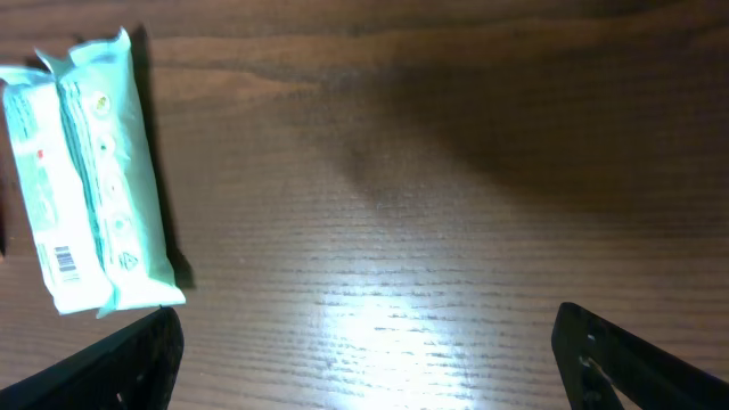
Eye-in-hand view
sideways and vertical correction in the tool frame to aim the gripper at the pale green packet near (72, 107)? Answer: left 13.6 cm; up 4.1 cm
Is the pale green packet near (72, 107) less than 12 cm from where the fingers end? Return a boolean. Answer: false
